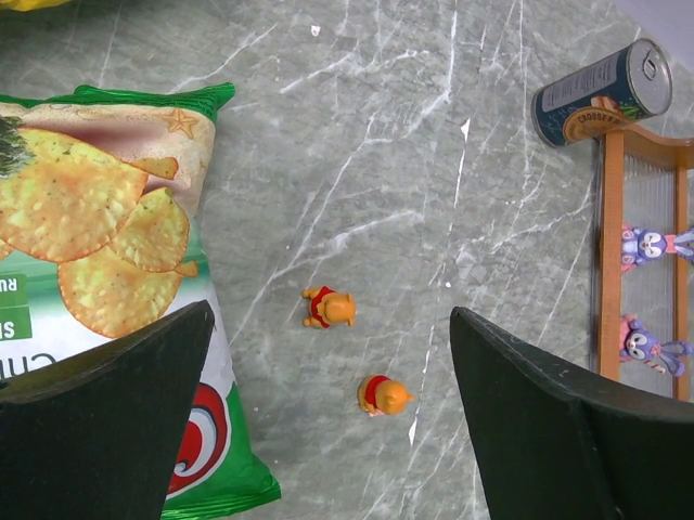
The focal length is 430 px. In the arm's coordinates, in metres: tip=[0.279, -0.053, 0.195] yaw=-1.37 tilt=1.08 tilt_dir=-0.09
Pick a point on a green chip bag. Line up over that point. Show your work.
Green chip bag: pixel (104, 167)
Spot straight below the gripper: (218, 311)
Offset right in the picture ≈ -0.077 m
Offset up in the picture ≈ 0.069 m
Picture right, in the arm's axes = (cos(yaw), sin(yaw)) = (cos(-1.37), sin(-1.37)) = (0.199, -0.980)
Picture up, in the arm's axes = (-sin(yaw), cos(yaw)) = (0.980, 0.199)
Move = offset right * picture right + offset up * picture up = -0.077 * (0.199, -0.980) + 0.069 * (0.980, 0.199) = (0.052, 0.089) m
Goal = tip + move = (0.279, -0.053) + (0.052, 0.089) = (0.331, 0.036) m
Distance to move = sqrt(0.052^2 + 0.089^2) = 0.103 m
Lined up already (within 0.02 m)? 0.103 >= 0.02, so no
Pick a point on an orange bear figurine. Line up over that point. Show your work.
Orange bear figurine: pixel (382, 395)
Spot straight below the gripper: (218, 311)
Offset right in the picture ≈ 0.119 m
Offset up in the picture ≈ -0.062 m
Picture right, in the arm's axes = (cos(yaw), sin(yaw)) = (cos(-1.37), sin(-1.37)) = (0.199, -0.980)
Picture up, in the arm's axes = (-sin(yaw), cos(yaw)) = (0.980, 0.199)
Move = offset right * picture right + offset up * picture up = 0.119 * (0.199, -0.980) + (-0.062) * (0.980, 0.199) = (-0.037, -0.129) m
Goal = tip + move = (0.279, -0.053) + (-0.037, -0.129) = (0.242, -0.182) m
Distance to move = sqrt((-0.037)^2 + (-0.129)^2) = 0.134 m
Lined up already (within 0.02 m)? 0.134 >= 0.02, so no
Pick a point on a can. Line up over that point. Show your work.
Can: pixel (625, 89)
Spot straight below the gripper: (218, 311)
Offset right in the picture ≈ 0.337 m
Offset up in the picture ≈ 0.212 m
Picture right, in the arm's axes = (cos(yaw), sin(yaw)) = (cos(-1.37), sin(-1.37)) = (0.199, -0.980)
Picture up, in the arm's axes = (-sin(yaw), cos(yaw)) = (0.980, 0.199)
Move = offset right * picture right + offset up * picture up = 0.337 * (0.199, -0.980) + 0.212 * (0.980, 0.199) = (0.275, -0.288) m
Goal = tip + move = (0.279, -0.053) + (0.275, -0.288) = (0.554, -0.341) m
Distance to move = sqrt(0.275^2 + (-0.288)^2) = 0.398 m
Lined up already (within 0.02 m)? 0.398 >= 0.02, so no
